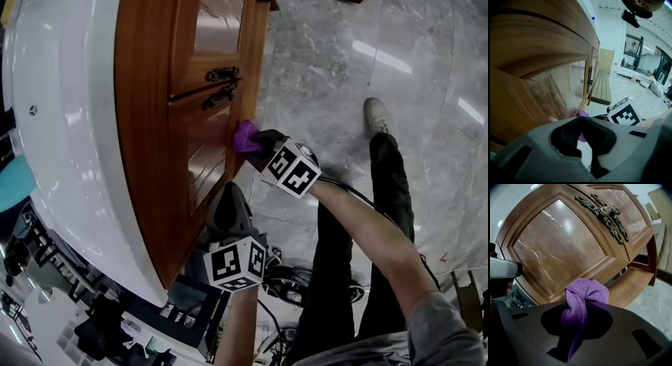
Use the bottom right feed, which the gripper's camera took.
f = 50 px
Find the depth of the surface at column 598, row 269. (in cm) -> Around 11.0 centimetres.
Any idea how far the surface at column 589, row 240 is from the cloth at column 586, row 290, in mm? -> Looks like 97 millimetres.
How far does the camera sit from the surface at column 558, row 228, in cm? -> About 7.8 centimetres.
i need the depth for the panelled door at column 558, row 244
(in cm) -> Looks like 9.0 centimetres.
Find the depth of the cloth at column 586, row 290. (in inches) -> Its depth is about 3.8 inches.
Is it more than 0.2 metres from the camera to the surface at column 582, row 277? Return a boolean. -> false
